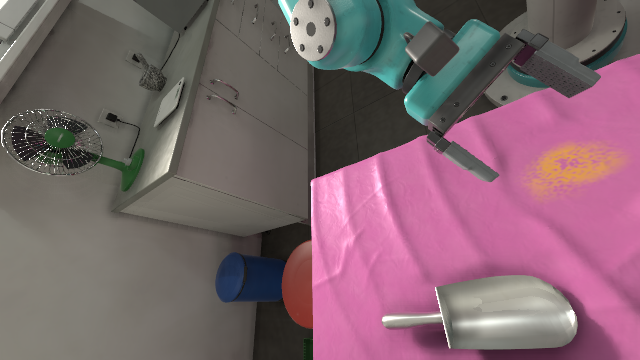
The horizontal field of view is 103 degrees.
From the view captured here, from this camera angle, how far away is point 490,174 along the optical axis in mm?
237

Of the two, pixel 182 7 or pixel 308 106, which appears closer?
pixel 182 7

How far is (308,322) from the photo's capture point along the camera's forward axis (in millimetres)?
843

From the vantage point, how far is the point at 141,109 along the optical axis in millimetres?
1452

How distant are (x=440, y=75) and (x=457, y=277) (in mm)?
278

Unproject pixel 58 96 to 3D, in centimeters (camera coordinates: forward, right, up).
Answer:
(117.8, -120.8, 38.6)

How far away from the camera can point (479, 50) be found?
0.757 ft

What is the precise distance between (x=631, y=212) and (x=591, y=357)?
16.0 cm

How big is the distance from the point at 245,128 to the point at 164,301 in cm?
94.7

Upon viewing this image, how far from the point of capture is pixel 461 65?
0.24 meters

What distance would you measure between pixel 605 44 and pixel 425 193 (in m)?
0.98

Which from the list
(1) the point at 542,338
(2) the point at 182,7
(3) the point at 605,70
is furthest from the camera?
(2) the point at 182,7

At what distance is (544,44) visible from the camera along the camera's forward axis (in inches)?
8.59

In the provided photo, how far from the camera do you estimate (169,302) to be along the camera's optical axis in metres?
1.28

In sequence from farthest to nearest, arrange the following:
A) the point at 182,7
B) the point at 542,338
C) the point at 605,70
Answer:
the point at 182,7, the point at 605,70, the point at 542,338

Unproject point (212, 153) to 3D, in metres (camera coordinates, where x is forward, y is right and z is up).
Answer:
(1.053, -0.444, 0.109)

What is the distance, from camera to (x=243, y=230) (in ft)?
5.20

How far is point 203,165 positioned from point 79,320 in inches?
31.45

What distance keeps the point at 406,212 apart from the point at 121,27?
1943 millimetres

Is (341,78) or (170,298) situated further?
(341,78)

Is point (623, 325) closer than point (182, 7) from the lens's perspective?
Yes

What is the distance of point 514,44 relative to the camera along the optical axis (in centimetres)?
22.1

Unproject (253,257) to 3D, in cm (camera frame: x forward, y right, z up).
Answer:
(141.9, -37.0, -43.1)
